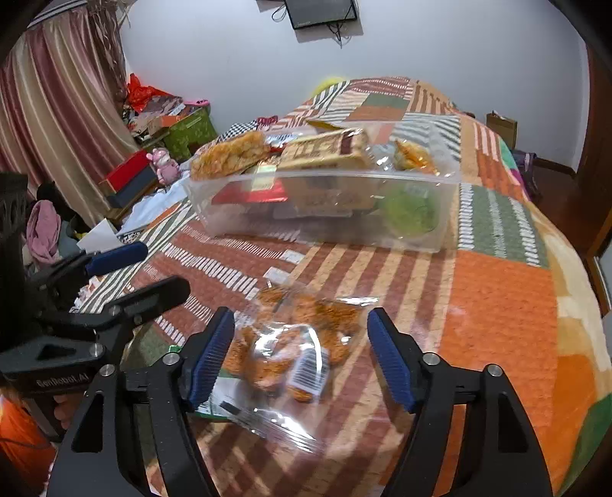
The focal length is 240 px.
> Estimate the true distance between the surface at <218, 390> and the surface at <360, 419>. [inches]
They're about 3.3 inches apart.
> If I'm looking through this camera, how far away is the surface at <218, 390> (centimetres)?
Depth: 12.1 centimetres.
